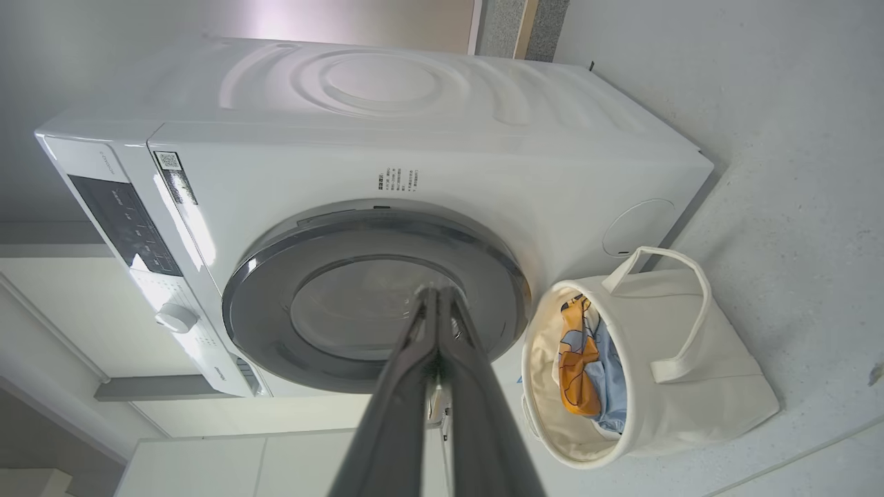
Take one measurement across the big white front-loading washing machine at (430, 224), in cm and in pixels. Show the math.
Physical size ≈ 80.7 cm
Edges: (86, 211), (665, 234)
Size in the image = sqrt((665 - 86)^2 + (234 - 211)^2) = 579 px
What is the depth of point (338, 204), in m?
0.425
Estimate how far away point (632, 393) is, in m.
0.358
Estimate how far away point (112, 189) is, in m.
0.384
